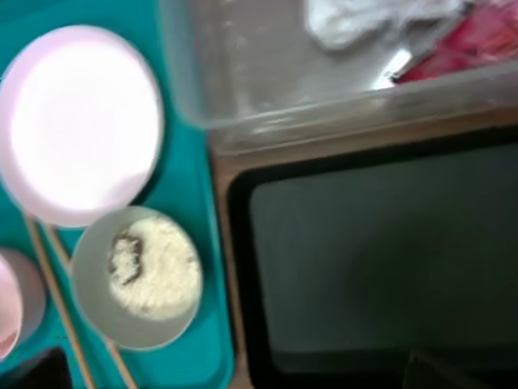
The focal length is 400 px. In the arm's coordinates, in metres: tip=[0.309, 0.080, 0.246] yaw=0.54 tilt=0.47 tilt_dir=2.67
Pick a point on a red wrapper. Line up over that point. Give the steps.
Red wrapper: at (475, 45)
Going straight down, the gripper lands at: (315, 253)
Offset right in the picture ≈ 0.111 m
Offset up in the picture ≈ 0.153 m
Picture right, in the arm's axes = (cos(yaw), sin(yaw)) = (cos(0.54), sin(0.54)) = (0.858, 0.514)
Picture up, in the arm's axes = (-sin(yaw), cos(yaw)) = (-0.514, 0.858)
Move = offset right × picture right + offset up × picture up = 0.111 × (0.858, 0.514) + 0.153 × (-0.514, 0.858) = (0.017, 0.188) m
Goal = tip + move = (0.309, 0.080) + (0.017, 0.188) = (0.326, 0.268) m
Distance to move = √(0.017² + 0.188²) = 0.189 m
Lined up already (within 0.02 m)? 0.189 ≥ 0.02, so no
